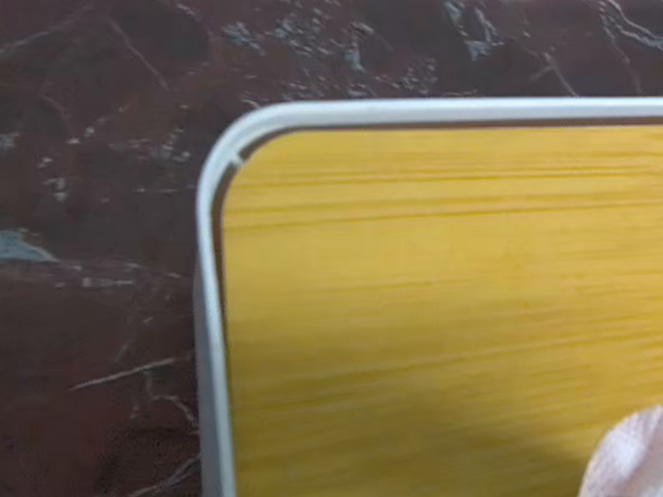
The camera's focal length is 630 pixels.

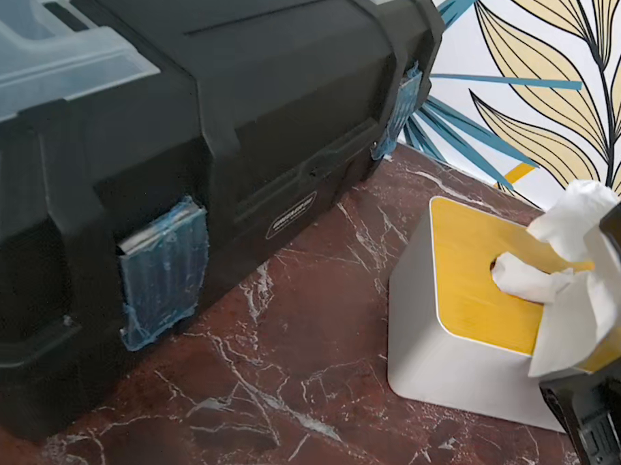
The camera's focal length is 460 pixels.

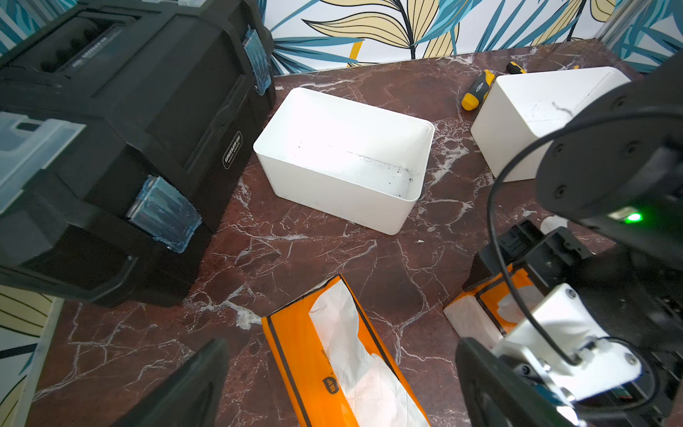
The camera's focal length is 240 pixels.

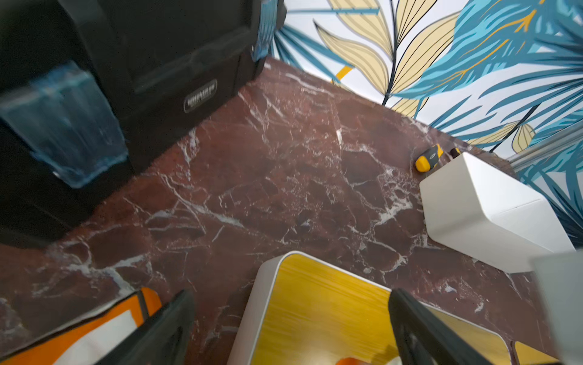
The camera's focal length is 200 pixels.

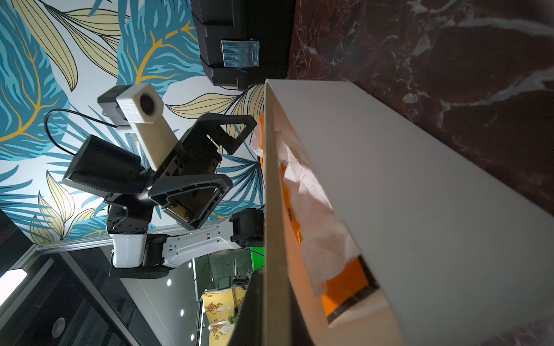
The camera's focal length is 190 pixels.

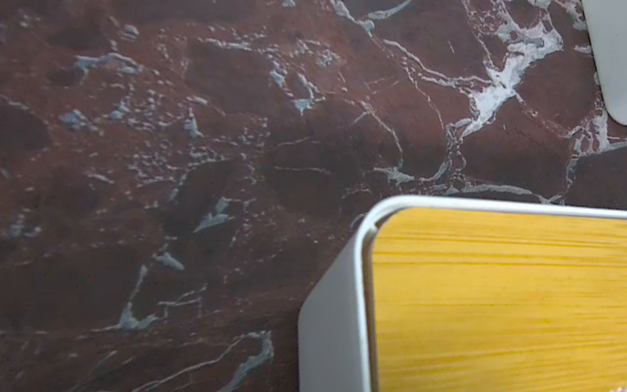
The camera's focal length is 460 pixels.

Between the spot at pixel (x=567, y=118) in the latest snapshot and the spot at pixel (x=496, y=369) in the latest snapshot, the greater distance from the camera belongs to the spot at pixel (x=567, y=118) in the latest snapshot.
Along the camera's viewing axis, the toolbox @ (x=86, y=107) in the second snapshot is 7.6 inches out.
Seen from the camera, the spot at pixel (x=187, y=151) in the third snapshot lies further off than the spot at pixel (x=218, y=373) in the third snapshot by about 6.7 inches.
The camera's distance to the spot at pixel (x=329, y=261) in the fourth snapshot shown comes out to 10.8 inches.
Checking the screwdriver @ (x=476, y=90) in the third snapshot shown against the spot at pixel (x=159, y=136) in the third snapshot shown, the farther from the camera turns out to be the screwdriver @ (x=476, y=90) in the third snapshot shown.
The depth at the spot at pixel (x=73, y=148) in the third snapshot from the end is 5.3 inches.
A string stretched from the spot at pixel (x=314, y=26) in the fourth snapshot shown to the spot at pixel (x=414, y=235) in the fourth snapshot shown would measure 17.2 inches.
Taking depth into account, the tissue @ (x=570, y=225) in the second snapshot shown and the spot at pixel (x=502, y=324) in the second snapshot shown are 3.0 inches apart.
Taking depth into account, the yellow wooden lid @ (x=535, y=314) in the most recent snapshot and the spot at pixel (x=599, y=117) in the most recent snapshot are 8.5 inches apart.
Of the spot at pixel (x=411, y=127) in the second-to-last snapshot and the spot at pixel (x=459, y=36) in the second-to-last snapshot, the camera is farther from the spot at pixel (x=411, y=127) in the second-to-last snapshot.
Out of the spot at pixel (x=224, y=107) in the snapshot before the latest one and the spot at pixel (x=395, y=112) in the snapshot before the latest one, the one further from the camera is the spot at pixel (x=224, y=107) in the snapshot before the latest one.
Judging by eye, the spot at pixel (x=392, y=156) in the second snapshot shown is 21.9 inches from the camera.
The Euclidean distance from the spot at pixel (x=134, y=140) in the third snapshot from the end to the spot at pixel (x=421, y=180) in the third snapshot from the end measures 18.8 inches.
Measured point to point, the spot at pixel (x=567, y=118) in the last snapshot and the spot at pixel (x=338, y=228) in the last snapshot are 6.3 inches apart.
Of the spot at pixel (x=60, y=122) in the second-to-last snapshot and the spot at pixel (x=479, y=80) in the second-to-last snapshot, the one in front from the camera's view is the spot at pixel (x=479, y=80) in the second-to-last snapshot.
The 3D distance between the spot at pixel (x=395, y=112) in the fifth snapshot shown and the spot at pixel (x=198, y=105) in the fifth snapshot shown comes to 23.8 inches.
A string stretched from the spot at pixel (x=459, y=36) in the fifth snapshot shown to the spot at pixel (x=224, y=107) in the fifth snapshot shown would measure 24.4 inches.
